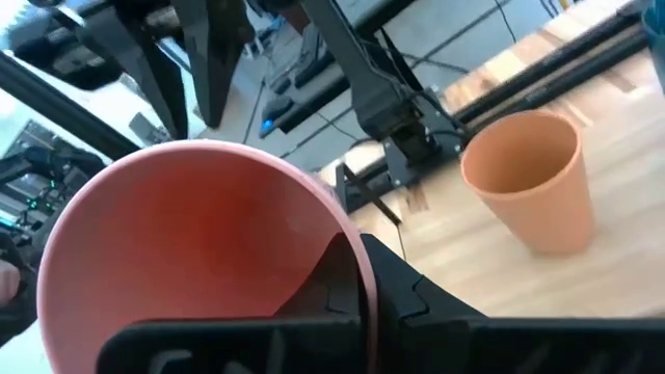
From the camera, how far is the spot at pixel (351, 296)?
66 mm
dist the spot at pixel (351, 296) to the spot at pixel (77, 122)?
561 mm
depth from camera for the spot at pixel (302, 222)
127 mm
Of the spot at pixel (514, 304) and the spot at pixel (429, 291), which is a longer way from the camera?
the spot at pixel (514, 304)
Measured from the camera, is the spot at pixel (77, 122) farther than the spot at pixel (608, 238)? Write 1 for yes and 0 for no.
1
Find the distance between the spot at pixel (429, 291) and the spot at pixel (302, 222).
67 mm
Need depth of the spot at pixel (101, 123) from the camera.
494 mm
